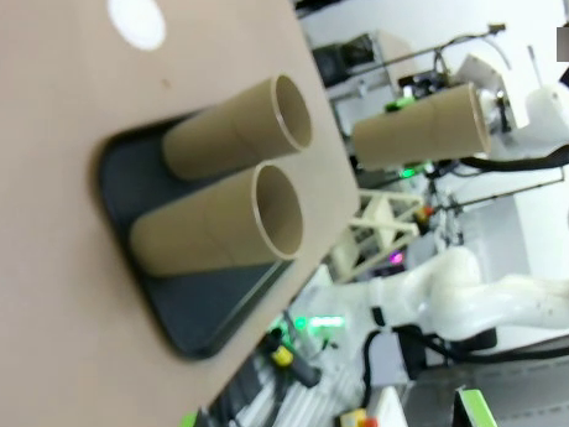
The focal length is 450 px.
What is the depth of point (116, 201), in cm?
42.4
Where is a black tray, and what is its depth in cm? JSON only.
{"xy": [201, 308], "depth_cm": 50.9}
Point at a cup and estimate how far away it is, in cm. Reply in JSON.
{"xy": [261, 125], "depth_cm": 42.6}
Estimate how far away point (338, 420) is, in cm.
109.2
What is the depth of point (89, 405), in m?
0.349
